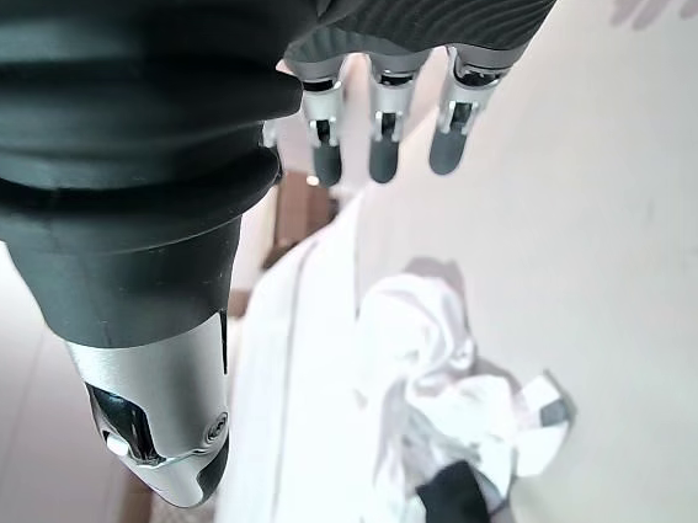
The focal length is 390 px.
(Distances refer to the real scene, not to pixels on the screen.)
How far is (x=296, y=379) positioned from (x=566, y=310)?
530 millimetres

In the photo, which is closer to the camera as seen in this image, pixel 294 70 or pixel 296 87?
pixel 296 87

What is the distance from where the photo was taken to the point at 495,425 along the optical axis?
30.0 cm

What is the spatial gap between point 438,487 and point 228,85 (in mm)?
350

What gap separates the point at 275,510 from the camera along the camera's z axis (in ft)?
2.19

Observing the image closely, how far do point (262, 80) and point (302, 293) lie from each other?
743 millimetres

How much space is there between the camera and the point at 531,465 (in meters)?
0.28

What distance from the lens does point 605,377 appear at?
0.26m

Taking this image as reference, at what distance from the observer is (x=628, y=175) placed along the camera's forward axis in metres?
0.28

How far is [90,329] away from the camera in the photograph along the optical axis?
0.06 m

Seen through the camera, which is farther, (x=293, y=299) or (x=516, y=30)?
(x=293, y=299)

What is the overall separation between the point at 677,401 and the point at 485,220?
19.4 cm

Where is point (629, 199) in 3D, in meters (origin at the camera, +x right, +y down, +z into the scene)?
(0.192, -0.042, 0.277)

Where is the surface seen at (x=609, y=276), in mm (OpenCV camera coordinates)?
(176, 10, 270)

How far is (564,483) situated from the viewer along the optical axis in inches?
10.10

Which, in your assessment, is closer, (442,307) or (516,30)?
(516,30)

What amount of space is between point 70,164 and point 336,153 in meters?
0.13

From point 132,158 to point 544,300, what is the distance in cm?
31.0

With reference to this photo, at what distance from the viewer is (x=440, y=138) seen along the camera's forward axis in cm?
17.0

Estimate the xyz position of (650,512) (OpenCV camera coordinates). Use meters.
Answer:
(0.169, 0.141, 0.218)

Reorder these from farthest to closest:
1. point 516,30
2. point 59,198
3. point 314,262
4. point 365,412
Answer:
point 314,262, point 365,412, point 516,30, point 59,198

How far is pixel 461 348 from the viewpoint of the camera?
352 mm

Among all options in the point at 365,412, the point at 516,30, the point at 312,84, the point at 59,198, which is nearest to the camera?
the point at 59,198
